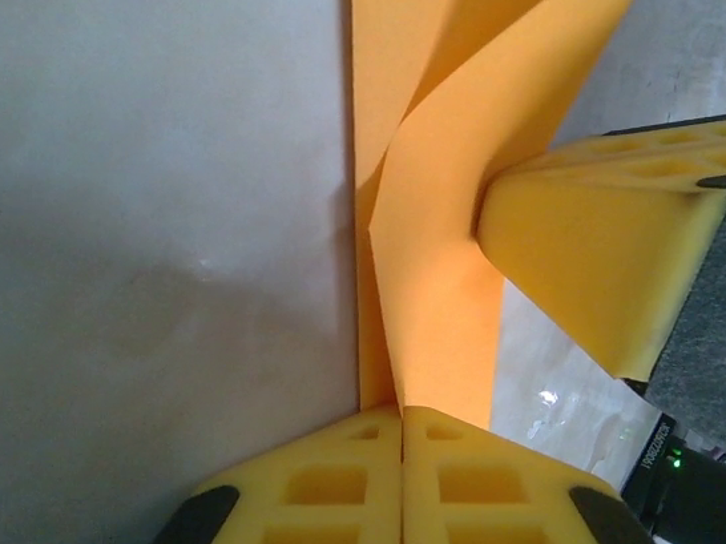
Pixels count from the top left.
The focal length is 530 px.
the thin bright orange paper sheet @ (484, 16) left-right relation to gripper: right
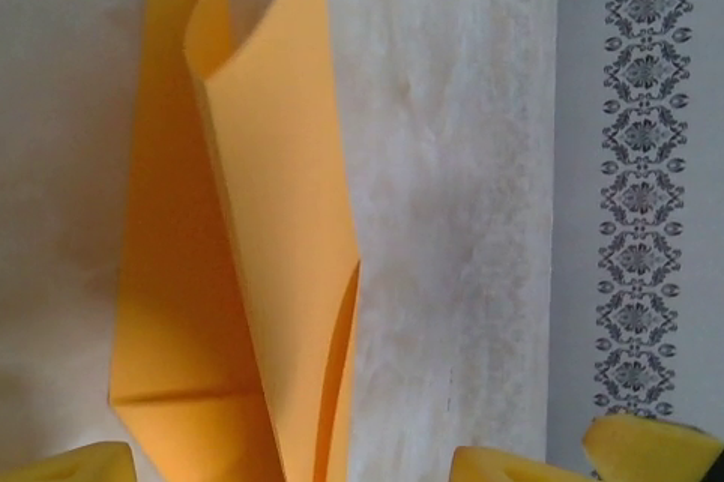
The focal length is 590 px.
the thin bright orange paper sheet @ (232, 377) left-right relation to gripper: left
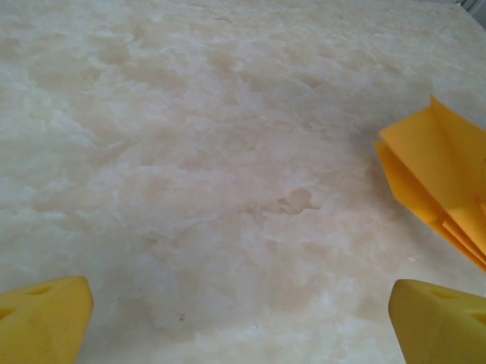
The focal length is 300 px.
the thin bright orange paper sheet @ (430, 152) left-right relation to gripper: right
